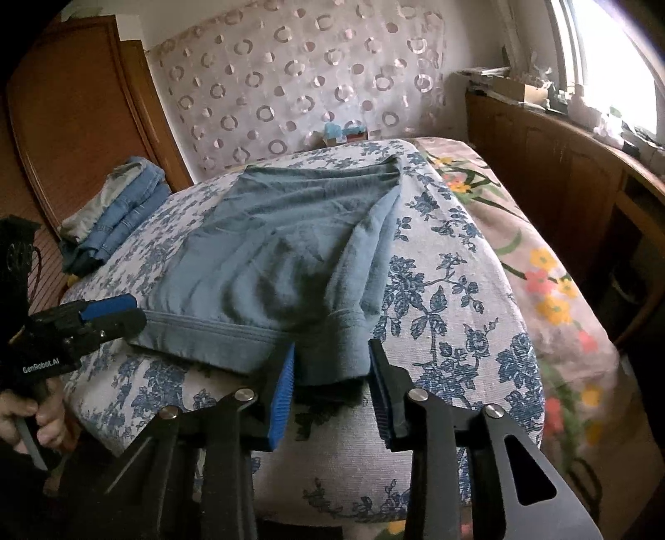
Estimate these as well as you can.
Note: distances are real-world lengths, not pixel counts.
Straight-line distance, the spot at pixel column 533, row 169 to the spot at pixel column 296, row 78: 1.80 m.
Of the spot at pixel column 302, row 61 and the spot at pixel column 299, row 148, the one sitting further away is the spot at pixel column 299, row 148.
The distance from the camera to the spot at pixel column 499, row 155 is 1.45 m.
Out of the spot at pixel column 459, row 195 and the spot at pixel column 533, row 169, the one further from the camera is the spot at pixel column 533, row 169.
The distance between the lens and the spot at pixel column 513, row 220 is 0.54 m.
